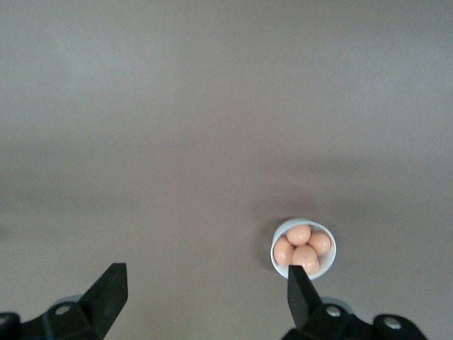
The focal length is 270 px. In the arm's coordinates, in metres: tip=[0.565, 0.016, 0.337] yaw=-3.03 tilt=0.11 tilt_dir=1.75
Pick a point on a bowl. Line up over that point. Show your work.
Bowl: at (277, 241)
Where the gripper would land: (218, 161)
Offset right in the image ≈ 0.105 m
Offset up in the image ≈ -0.146 m
Image right, in the arm's axes = (cos(yaw), sin(yaw)) = (cos(-3.03), sin(-3.03)) = (-0.994, -0.111)
Image up, in the arm's axes = (-sin(yaw), cos(yaw)) = (0.111, -0.994)
Move = offset right × image right + offset up × image up = 0.105 × (-0.994, -0.111) + (-0.146) × (0.111, -0.994) = (-0.121, 0.133) m
New position = tip + move = (0.565, 0.016) + (-0.121, 0.133) = (0.444, 0.149) m
Length of the move = √((-0.121)² + 0.133²) = 0.180 m
Already lined up (within 0.02 m)? 0.180 ≥ 0.02, so no
